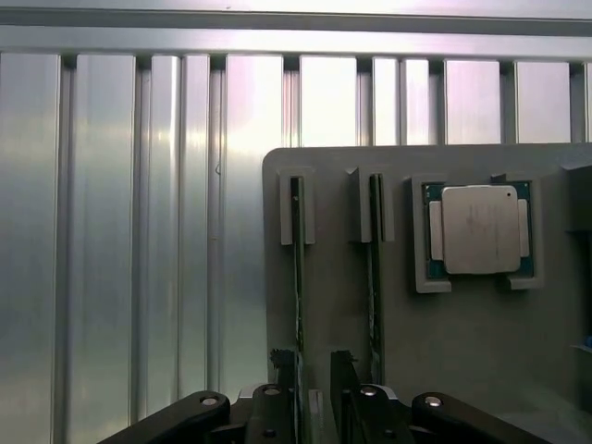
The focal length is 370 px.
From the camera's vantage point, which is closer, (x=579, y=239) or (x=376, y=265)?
(x=376, y=265)

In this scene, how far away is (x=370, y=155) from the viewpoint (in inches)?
7.49

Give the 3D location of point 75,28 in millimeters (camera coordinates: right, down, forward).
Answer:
(-119, -107, 194)

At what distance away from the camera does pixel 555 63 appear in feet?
0.661

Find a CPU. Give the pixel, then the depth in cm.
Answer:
[480,230], 17.5 cm

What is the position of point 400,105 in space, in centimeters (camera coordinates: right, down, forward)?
(5.7, -6.6, 19.9)

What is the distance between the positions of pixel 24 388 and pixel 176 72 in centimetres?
18.4

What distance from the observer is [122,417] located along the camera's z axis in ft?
0.616

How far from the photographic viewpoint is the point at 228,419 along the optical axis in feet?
0.318

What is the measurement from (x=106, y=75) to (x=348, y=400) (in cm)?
19.7

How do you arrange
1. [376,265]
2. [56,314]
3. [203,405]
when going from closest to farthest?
[203,405] → [376,265] → [56,314]

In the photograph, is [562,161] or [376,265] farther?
[562,161]

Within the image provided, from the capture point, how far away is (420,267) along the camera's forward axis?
0.581 feet

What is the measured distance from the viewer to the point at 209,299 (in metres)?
0.192

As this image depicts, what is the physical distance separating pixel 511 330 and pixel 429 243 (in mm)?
66

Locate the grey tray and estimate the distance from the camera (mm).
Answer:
[462, 351], 186 mm

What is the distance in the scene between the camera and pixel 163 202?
194 mm

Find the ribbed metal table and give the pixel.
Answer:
(103, 240)

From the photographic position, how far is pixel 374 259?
172 millimetres

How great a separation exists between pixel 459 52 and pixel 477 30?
0.060 feet
